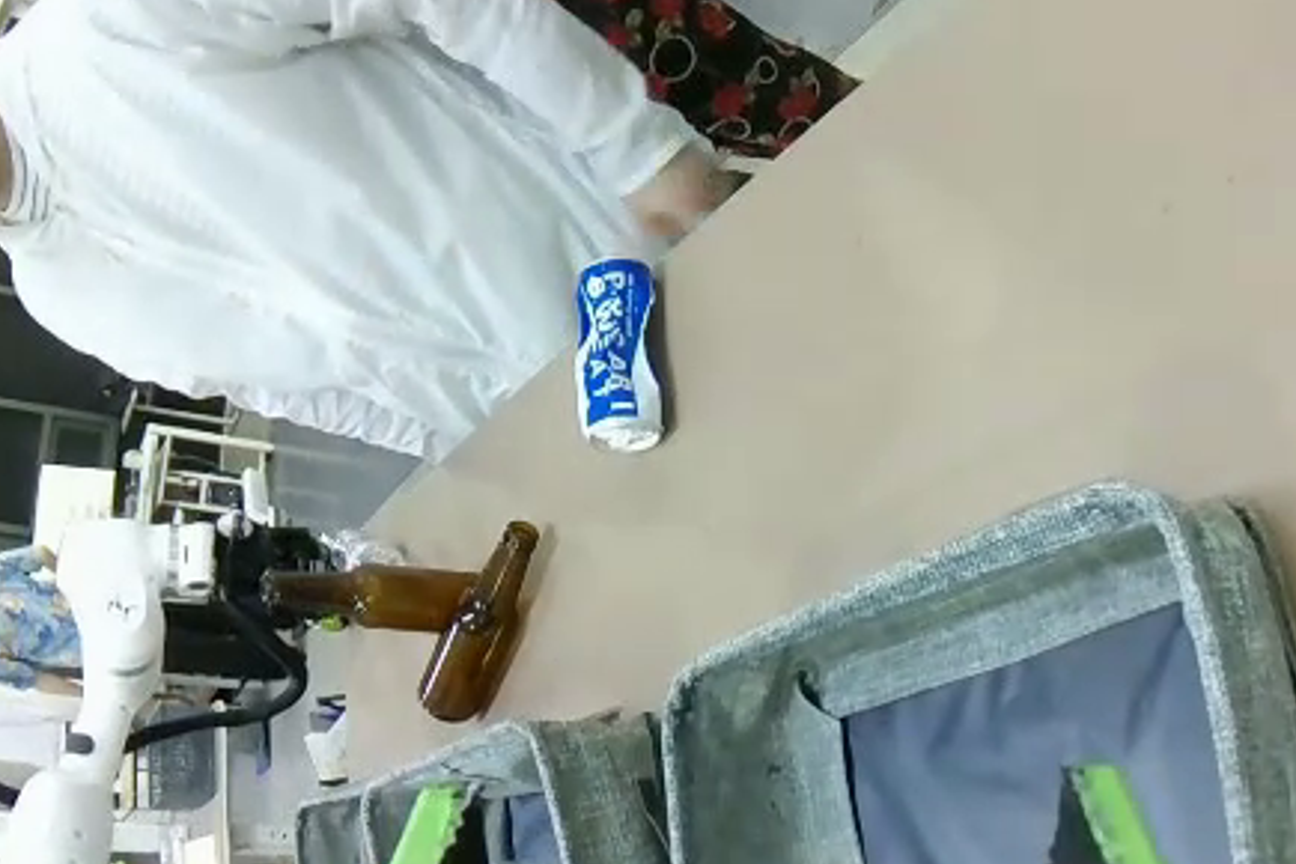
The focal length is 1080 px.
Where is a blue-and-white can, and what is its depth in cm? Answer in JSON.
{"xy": [621, 406], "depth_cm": 67.8}
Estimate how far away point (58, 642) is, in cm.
415.7
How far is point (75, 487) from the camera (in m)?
4.956
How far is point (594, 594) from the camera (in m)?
0.755
